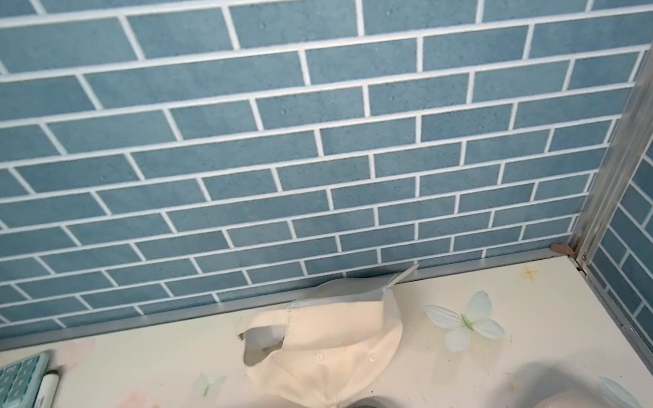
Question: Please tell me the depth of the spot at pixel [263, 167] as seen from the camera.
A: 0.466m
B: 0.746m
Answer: A

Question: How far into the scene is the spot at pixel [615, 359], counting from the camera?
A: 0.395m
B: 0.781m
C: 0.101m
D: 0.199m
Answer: A

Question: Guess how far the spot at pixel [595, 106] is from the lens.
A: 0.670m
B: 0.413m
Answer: B

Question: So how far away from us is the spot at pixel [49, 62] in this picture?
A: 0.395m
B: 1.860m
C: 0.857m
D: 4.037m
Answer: A

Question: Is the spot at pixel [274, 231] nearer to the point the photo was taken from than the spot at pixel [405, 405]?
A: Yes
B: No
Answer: B

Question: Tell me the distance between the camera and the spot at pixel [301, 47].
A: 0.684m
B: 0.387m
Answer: B

